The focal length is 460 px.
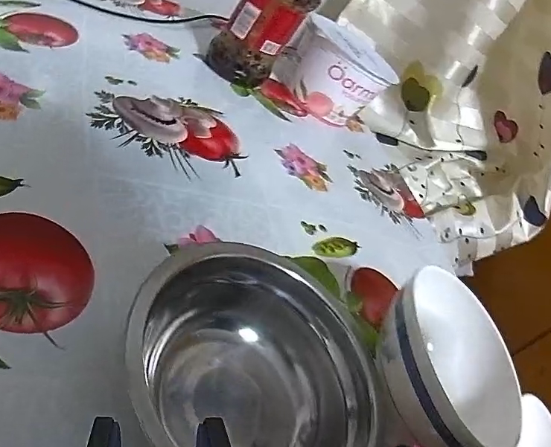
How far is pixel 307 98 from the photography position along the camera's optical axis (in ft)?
1.563

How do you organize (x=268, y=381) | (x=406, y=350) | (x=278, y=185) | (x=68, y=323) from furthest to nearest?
(x=278, y=185) > (x=268, y=381) > (x=406, y=350) > (x=68, y=323)

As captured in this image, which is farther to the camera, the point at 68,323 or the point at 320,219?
the point at 320,219

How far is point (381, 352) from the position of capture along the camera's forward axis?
22.0 centimetres

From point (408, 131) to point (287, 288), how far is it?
51.6cm

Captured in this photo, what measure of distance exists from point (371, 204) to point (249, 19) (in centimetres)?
19.9

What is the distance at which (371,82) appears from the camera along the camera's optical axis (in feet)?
1.487

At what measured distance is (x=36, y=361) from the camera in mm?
159

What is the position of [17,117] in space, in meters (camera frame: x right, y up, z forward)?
(-0.149, 0.071, 0.241)

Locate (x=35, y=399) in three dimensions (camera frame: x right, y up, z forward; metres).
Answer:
(-0.091, -0.067, 0.149)

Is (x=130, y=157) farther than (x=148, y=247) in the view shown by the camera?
Yes

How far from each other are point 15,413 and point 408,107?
25.18 inches

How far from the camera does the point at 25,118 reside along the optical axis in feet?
0.803

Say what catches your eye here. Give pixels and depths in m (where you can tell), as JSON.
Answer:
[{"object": "curtain", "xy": [529, 10]}, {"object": "white bowl", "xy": [455, 368], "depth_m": 0.265}, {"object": "red-lidded jar", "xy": [269, 19], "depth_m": 0.386}, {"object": "steel bowl", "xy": [255, 351], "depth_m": 0.227}]

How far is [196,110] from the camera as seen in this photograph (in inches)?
14.04

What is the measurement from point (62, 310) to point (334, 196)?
0.258m

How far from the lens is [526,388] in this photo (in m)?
0.885

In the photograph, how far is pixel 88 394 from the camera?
0.536ft
